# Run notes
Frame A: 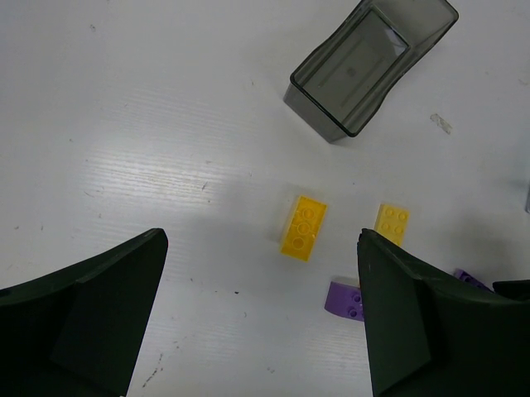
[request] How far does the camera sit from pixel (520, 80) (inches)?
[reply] approx. 15 inches
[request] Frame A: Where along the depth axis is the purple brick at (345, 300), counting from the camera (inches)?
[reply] approx. 13 inches
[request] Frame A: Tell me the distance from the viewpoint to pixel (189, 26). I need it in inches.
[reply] approx. 13 inches
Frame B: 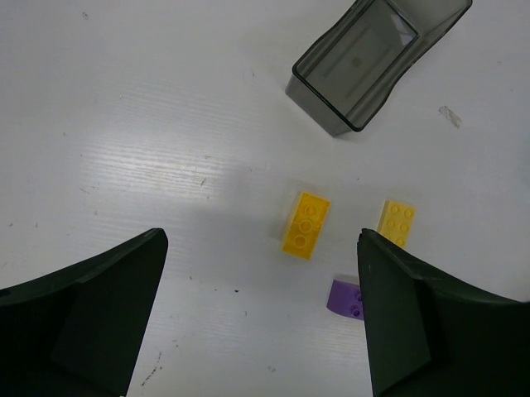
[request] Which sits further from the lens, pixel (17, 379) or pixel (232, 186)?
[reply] pixel (232, 186)
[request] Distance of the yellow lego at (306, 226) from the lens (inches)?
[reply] approx. 13 inches
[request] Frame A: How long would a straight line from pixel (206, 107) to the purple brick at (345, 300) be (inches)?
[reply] approx. 10 inches
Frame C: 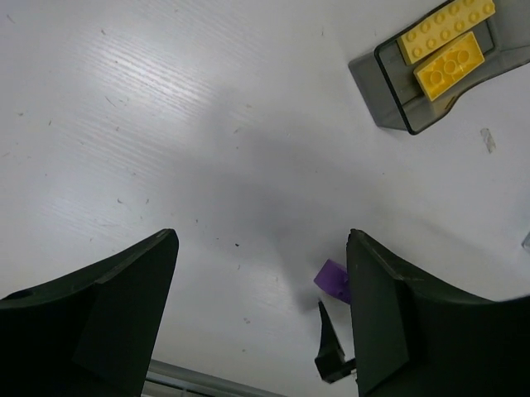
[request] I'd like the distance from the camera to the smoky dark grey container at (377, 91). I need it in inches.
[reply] approx. 11 inches
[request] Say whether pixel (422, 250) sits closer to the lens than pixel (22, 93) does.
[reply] no
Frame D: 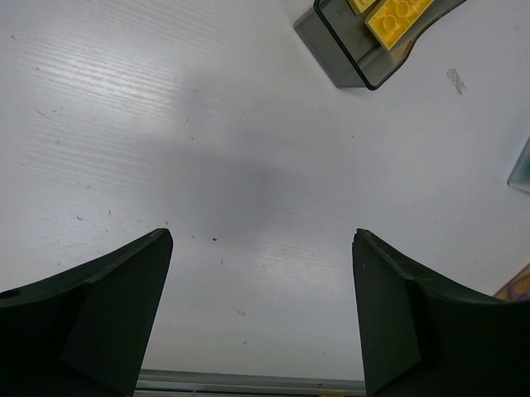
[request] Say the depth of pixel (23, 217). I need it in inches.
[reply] approx. 11 inches
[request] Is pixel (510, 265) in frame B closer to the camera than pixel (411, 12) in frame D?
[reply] no
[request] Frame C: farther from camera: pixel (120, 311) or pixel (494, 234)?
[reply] pixel (494, 234)
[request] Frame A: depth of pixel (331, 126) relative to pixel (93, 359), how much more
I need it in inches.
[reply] approx. 8 inches
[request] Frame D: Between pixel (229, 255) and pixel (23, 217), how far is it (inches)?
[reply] approx. 7 inches
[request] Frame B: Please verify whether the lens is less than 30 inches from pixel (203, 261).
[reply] yes
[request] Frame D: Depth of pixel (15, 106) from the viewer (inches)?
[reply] approx. 10 inches
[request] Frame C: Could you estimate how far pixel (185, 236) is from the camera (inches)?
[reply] approx. 13 inches
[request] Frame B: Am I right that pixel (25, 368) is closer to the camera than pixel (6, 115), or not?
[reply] yes
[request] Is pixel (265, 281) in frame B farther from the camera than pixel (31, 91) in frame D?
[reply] yes
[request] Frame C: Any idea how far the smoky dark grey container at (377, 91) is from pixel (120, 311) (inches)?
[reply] approx. 11 inches
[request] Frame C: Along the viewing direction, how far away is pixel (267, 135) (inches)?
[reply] approx. 13 inches
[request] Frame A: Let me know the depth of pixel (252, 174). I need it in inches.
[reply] approx. 14 inches
